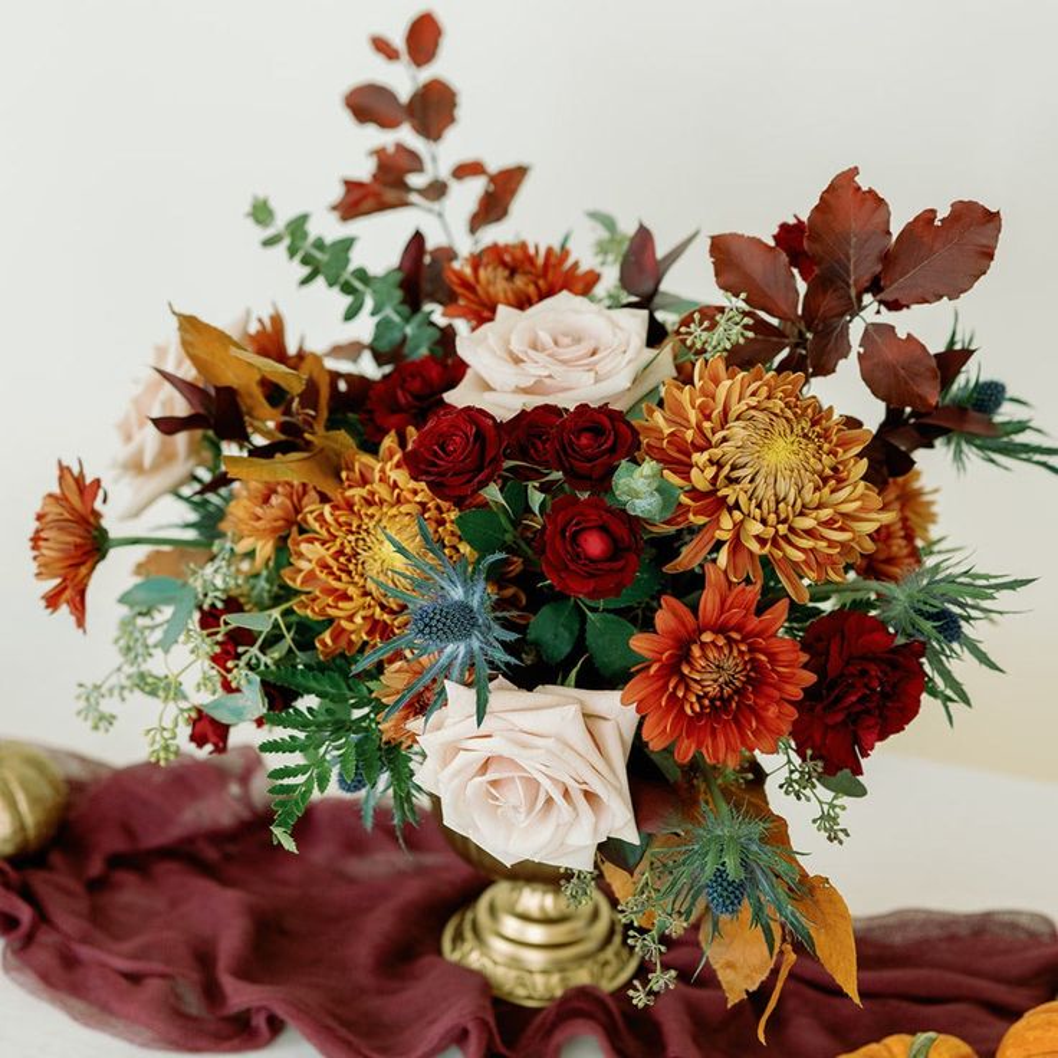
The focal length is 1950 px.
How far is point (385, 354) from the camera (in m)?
0.953
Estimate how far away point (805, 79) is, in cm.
116.1
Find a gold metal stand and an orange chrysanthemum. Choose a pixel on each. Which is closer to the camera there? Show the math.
Gold metal stand: at (534, 933), depth ≈ 94.4 cm
Orange chrysanthemum: at (764, 475), depth ≈ 74.3 cm
Depths: 74.3 < 94.4
Answer: orange chrysanthemum
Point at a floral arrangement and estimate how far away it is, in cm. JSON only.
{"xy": [564, 538], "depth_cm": 74.5}
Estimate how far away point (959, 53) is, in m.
1.125
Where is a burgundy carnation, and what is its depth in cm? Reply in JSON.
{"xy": [856, 689], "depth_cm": 76.3}
